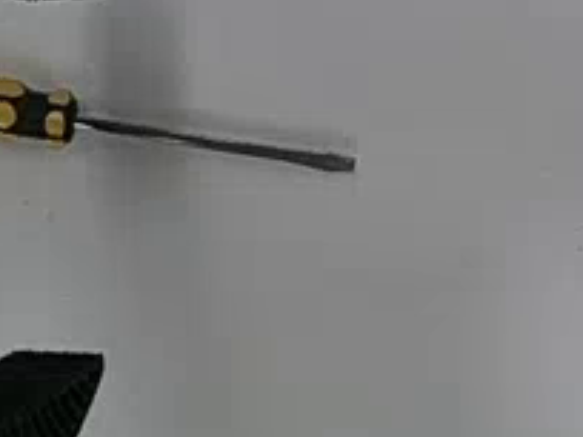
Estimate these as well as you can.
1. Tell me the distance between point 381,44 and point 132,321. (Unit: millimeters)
145 mm
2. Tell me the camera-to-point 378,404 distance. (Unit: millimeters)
274 mm
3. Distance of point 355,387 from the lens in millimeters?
270 mm
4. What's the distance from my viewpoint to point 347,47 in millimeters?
236 mm
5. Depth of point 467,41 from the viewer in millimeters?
243 mm
